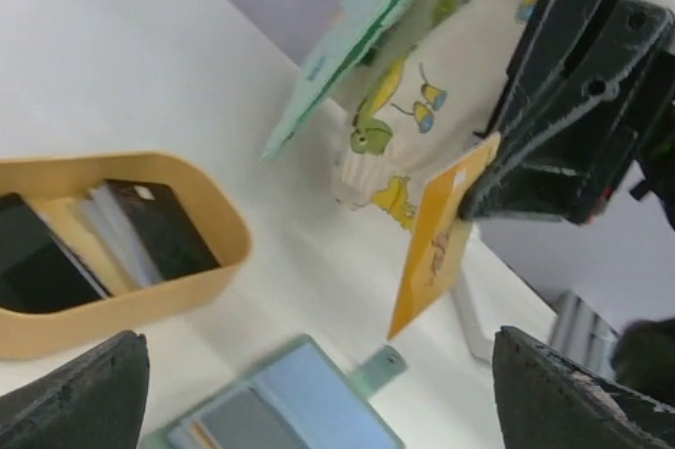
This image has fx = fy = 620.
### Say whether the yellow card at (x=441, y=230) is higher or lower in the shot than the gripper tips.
The yellow card at (x=441, y=230) is higher in the shot.

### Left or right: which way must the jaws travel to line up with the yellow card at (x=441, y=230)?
Right, no doubt.

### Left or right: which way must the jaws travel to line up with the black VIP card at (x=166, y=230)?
Left, no doubt.

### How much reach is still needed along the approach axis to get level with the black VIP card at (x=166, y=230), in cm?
18.7 cm in the pointing direction.

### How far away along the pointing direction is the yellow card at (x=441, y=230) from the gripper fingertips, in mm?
Estimated 88 mm.

